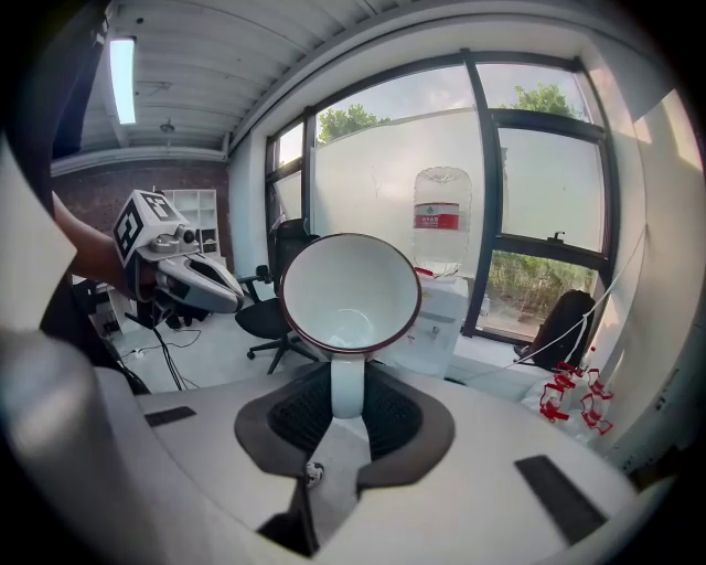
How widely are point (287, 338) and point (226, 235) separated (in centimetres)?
261.1

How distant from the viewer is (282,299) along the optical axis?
3.72 inches

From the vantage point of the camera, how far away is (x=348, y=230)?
160.3cm

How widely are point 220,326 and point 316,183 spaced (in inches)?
81.01

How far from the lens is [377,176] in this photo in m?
1.301

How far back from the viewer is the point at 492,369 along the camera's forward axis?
736mm

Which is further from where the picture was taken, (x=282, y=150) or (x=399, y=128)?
(x=282, y=150)

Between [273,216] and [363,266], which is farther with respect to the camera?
[273,216]

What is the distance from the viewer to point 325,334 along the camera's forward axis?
0.094 metres

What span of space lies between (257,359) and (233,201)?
2.685 meters

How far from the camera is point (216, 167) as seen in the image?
218.9cm

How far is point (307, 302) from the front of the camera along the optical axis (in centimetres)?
9.9

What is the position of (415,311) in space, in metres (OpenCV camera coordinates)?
(0.039, 0.020, 0.098)

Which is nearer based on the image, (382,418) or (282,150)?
(382,418)

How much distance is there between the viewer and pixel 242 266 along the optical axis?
8.592 feet

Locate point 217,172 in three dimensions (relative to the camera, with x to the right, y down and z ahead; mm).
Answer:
(-2451, -1963, 2244)

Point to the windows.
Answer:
[375,166]

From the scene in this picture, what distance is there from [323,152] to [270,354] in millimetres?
2145
